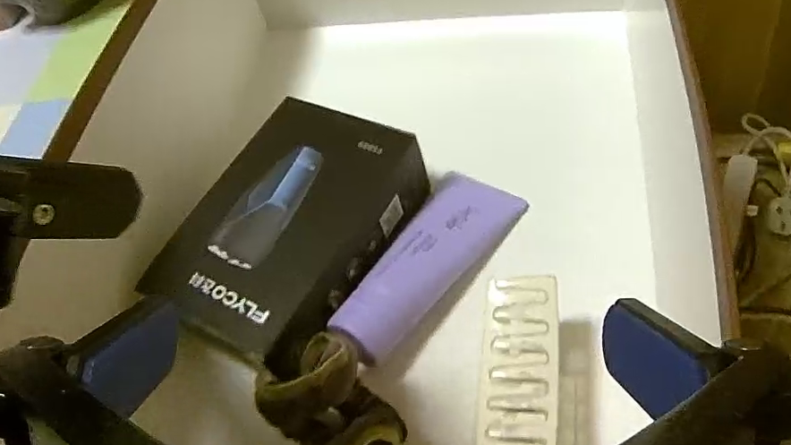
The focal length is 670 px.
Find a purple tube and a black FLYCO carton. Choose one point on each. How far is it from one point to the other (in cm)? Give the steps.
Purple tube: at (469, 217), depth ~ 31.2 cm
Black FLYCO carton: at (319, 192), depth ~ 29.8 cm
Gap across the image ~ 7.0 cm
Depth gap = 31.2 - 29.8 = 1.4 cm
Straight-line distance = sqrt(gap across the image**2 + depth gap**2) = sqrt(7.0**2 + 1.4**2) = 7.1 cm
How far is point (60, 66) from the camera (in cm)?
49.7
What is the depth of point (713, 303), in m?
0.168
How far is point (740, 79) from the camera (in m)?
0.760
